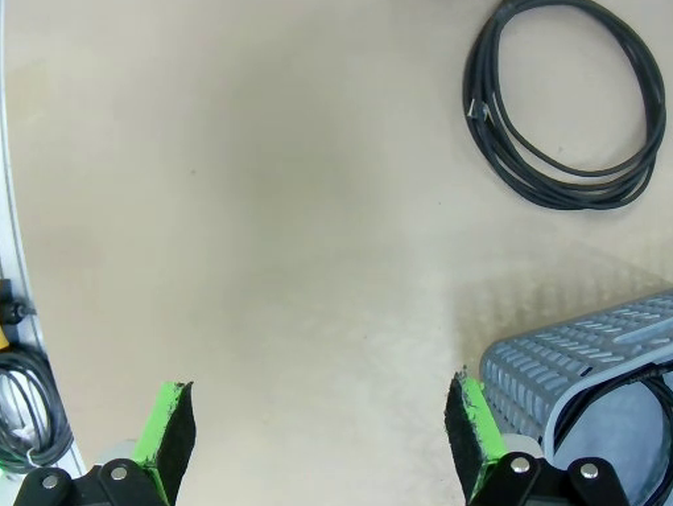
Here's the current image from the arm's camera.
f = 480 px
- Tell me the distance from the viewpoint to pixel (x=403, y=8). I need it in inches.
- Around 11.8 inches.
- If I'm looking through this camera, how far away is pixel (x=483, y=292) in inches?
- Around 12.3 inches.
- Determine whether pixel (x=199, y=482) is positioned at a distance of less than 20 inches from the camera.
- Yes.
